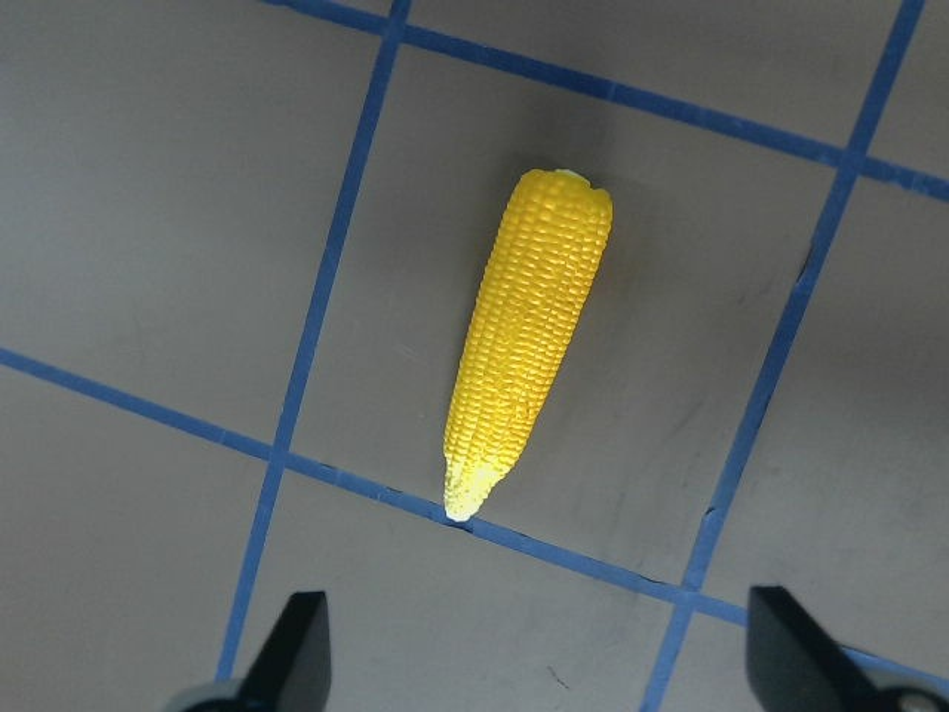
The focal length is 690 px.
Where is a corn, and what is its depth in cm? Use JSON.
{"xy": [555, 223], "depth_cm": 30.9}
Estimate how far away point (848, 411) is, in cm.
34.6
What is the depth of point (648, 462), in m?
0.363
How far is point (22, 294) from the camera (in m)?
0.400
